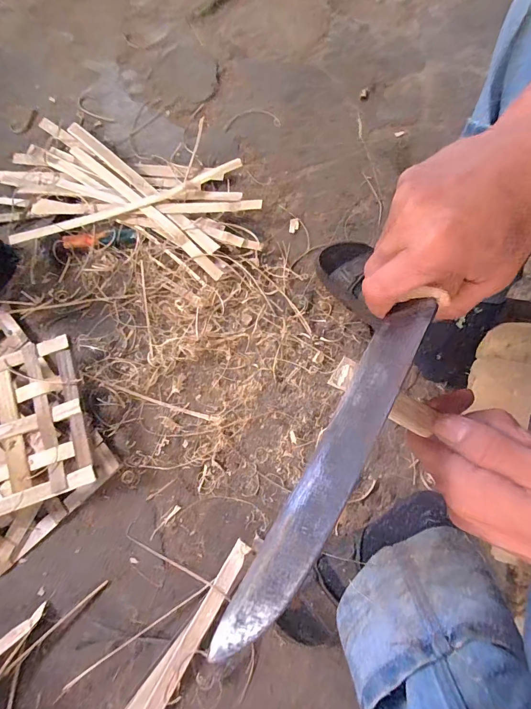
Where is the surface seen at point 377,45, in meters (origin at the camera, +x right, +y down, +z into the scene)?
(0.240, -0.660, 0.772)

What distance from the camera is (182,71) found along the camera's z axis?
0.759 m

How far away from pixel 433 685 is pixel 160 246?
63.6 cm

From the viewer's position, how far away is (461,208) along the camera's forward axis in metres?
0.179

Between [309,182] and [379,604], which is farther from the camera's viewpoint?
[309,182]

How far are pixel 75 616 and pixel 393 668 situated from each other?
0.427 meters

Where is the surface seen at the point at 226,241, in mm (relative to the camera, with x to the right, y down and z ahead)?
(-66, -191, 610)

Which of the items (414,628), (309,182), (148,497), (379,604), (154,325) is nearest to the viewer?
(414,628)

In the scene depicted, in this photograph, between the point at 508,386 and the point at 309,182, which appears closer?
the point at 508,386

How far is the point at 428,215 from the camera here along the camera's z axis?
7.23 inches

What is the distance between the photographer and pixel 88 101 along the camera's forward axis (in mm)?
734

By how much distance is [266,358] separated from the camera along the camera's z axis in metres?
0.577

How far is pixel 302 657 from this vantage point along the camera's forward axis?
48.7 cm

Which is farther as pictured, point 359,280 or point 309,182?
point 309,182

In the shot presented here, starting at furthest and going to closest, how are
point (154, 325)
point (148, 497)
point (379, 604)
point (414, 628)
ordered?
1. point (154, 325)
2. point (148, 497)
3. point (379, 604)
4. point (414, 628)

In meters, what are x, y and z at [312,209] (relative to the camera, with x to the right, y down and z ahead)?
(0.085, -0.265, 0.659)

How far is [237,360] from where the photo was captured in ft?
1.910

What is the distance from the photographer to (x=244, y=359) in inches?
22.87

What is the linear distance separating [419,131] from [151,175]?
20.95 inches

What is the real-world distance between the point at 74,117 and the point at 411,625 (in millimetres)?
969

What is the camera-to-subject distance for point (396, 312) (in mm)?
213

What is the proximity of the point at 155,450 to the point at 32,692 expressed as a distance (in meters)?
0.323

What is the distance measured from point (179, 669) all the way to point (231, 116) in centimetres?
91.3
